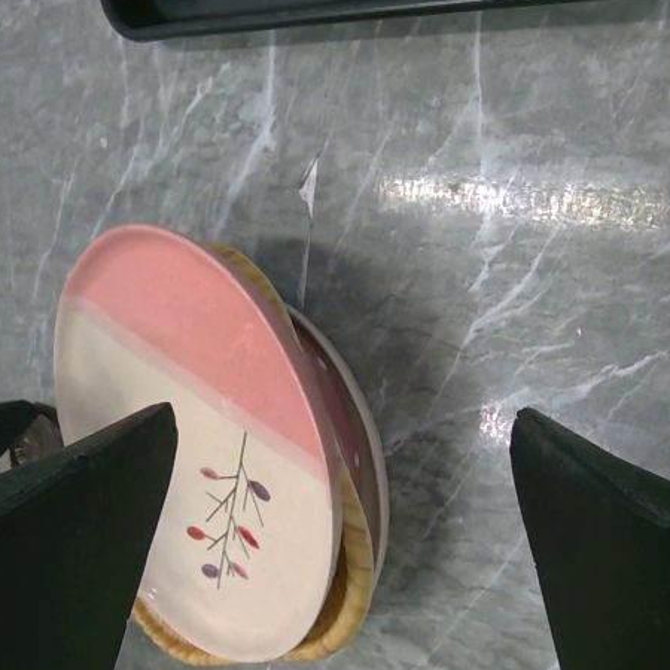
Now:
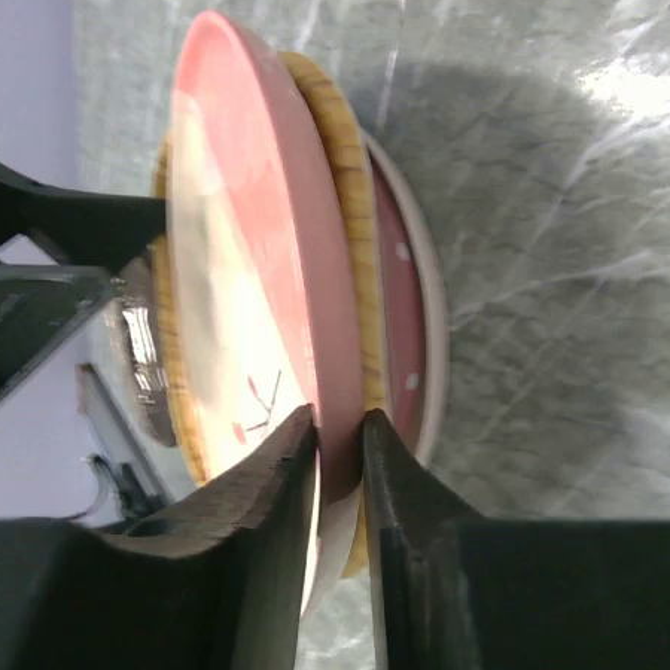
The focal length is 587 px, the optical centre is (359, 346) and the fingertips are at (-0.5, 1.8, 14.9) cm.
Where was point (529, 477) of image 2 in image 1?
[468, 560]
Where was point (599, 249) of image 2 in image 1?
[493, 388]
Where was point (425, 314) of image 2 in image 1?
[367, 443]
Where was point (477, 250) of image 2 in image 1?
[399, 393]
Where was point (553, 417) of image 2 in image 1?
[479, 511]
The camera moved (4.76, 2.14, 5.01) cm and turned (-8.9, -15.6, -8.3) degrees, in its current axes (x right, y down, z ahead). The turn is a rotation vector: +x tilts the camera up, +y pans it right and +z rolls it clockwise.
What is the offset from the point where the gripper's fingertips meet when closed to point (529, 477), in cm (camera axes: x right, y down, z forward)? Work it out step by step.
Same point in image 1: (468, 560)
Lens distortion: small
With the camera's turn undone = (468, 560) rotated by (8.9, 15.6, 8.3) degrees = (609, 500)
Disparity in x = 609 - 529 = 80 px
Pixels from centre = 609 - 359 = 250 px
Depth = (focal length · move right - pixels from centre · move ahead) / disparity = (587 · 4.76 - 250 · 5.01) / 80 = (2794.12 - 1252.5) / 80 = 1541.62 / 80 = 19.3 cm
Right of the camera = (x - centre x) · depth / focal length = (529 - 359) · 19.3 / 587 = 5.6 cm
Down from the camera = (y - centre y) · depth / focal length = (477 - 346) · 19.3 / 587 = 4.3 cm
From the fingertips = (right, down, depth) - fingertips = (5.6, 4.3, 19.3) - (-0.5, 1.8, 14.9) = (6.1, 2.5, 4.4) cm
Between the fingers? no
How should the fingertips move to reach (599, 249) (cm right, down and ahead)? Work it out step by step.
Same point in image 1: (493, 388)
Lens distortion: small
With the camera's turn undone = (493, 388) rotated by (8.9, 15.6, 8.3) degrees = (675, 329)
Disparity in y = 329 - 249 = 80 px
Pixels from centre = 329 - 346 = -17 px
Depth = (focal length · move down - pixels from centre · move ahead) / disparity = (587 · 2.14 - (-17) · 5.01) / 80 = (1256.18 - (-85.17)) / 80 = 1341.35 / 80 = 16.8 cm
Right of the camera = (x - centre x) · depth / focal length = (599 - 359) · 16.8 / 587 = 6.9 cm
Down from the camera = (y - centre y) · depth / focal length = (249 - 346) · 16.8 / 587 = -2.8 cm
From the fingertips = (right, down, depth) - fingertips = (6.9, -2.8, 16.8) - (-0.5, 1.8, 14.9) = (7.4, -4.6, 1.9) cm
Between the fingers? no
